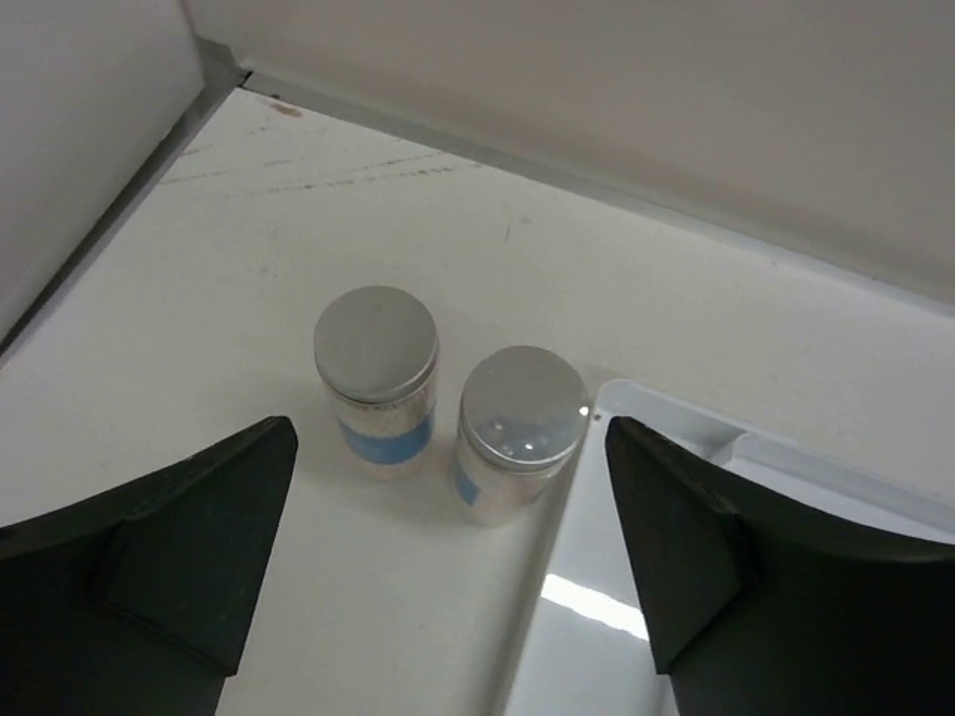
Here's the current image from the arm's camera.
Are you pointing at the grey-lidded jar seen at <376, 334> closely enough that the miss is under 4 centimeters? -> No.
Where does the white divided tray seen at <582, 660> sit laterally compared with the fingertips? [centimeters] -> Right 7.6 centimeters.
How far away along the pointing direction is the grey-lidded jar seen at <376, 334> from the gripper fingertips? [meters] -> 0.104 meters.
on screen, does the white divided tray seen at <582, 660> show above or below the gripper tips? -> Below.
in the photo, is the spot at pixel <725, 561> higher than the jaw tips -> No.
